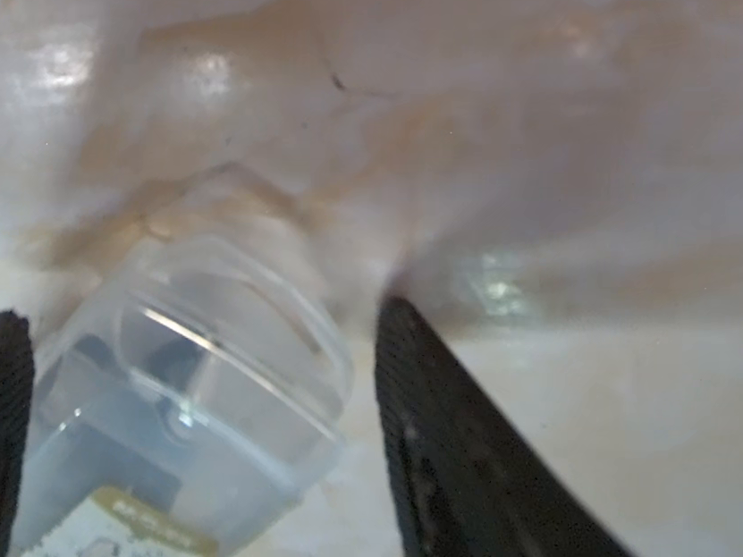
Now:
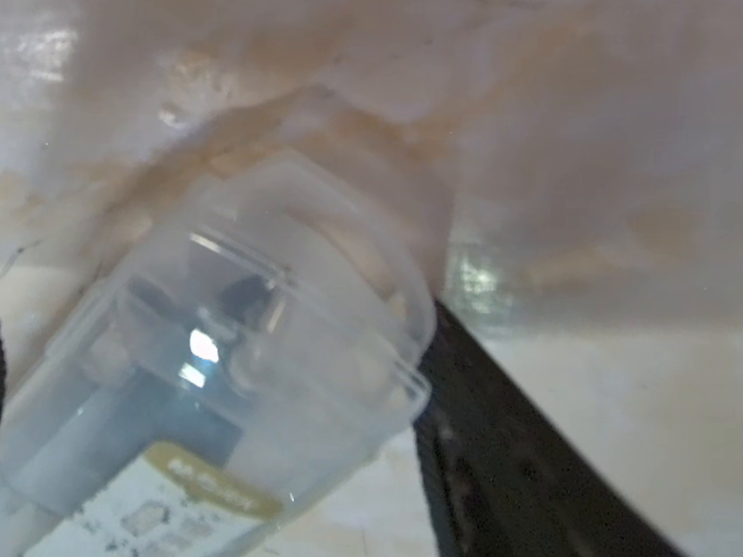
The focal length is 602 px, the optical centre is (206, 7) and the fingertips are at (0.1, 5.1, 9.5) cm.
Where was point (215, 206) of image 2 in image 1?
[149, 272]
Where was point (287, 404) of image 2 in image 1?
[217, 455]
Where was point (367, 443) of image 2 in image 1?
[292, 491]
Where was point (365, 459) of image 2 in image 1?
[292, 504]
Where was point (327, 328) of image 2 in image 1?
[252, 386]
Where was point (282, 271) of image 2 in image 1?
[210, 332]
